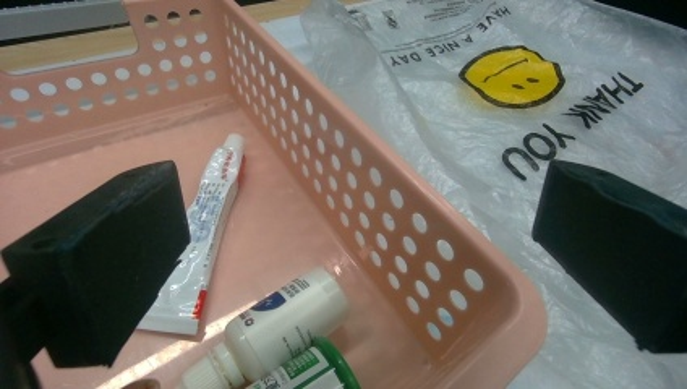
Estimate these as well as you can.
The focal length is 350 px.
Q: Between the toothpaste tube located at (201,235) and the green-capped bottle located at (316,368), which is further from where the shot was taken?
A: The toothpaste tube
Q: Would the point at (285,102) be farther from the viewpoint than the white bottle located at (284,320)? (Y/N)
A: Y
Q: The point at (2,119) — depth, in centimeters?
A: 23 cm
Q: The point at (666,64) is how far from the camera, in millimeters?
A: 405 mm
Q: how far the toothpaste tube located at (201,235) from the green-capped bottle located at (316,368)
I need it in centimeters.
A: 10 cm
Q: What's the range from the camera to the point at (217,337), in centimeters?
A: 17 cm
